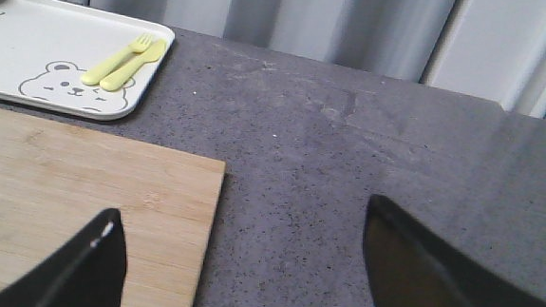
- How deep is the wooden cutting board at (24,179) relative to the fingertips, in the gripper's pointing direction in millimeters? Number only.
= 231
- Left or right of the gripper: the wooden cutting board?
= left
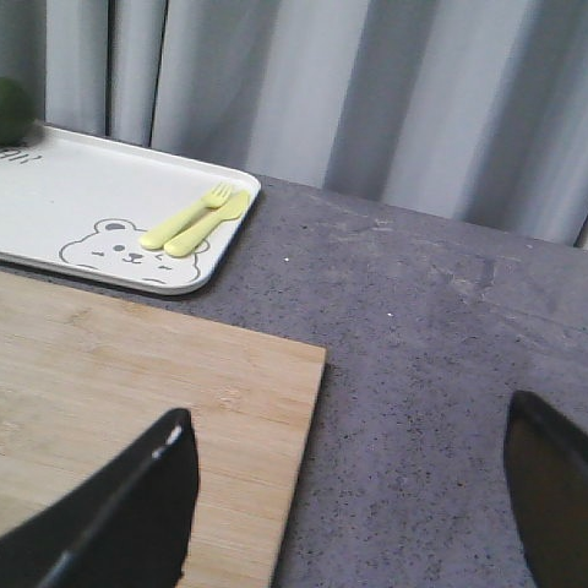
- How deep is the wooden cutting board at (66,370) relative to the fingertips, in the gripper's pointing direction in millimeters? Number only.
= 230
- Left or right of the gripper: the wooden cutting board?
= left
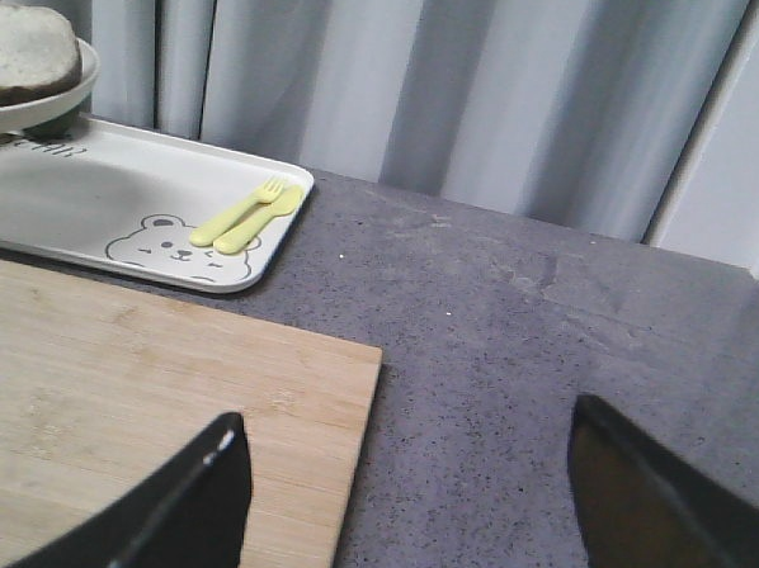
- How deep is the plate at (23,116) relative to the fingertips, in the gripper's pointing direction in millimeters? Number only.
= 335
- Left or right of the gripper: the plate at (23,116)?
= left
